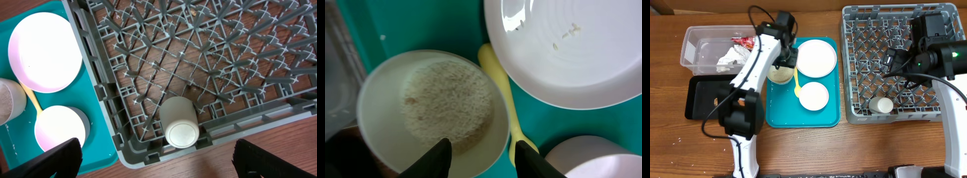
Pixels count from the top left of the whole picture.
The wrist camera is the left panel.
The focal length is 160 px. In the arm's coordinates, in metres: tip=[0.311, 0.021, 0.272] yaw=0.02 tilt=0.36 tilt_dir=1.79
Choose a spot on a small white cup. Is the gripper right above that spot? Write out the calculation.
Small white cup: at (179, 121)
Spot straight below the gripper: (166, 94)
Error right in the picture: about 0.023 m
Error up in the picture: about -0.028 m
Picture right, in the arm's axes = (cos(yaw), sin(yaw)) = (cos(0.02), sin(0.02)) = (1.000, 0.020)
Picture up, in the arm's axes = (-sin(yaw), cos(yaw)) = (-0.020, 1.000)
Move = error right * picture right + error up * picture up = 0.023 * (1.000, 0.020) + (-0.028) * (-0.020, 1.000) = (0.024, -0.028) m
New position = tip + move = (0.311, 0.021) + (0.024, -0.028) = (0.335, -0.007) m
Length of the move = sqrt(0.024^2 + (-0.028)^2) = 0.037 m
Lined up (within 0.02 m)? 0.037 >= 0.02, so no
